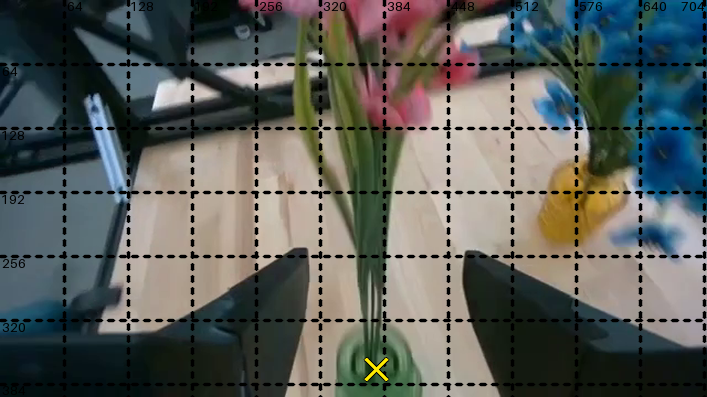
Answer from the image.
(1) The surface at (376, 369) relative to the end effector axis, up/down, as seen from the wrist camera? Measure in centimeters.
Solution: Down 12.9 cm
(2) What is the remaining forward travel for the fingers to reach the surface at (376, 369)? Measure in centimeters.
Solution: 8.3 cm
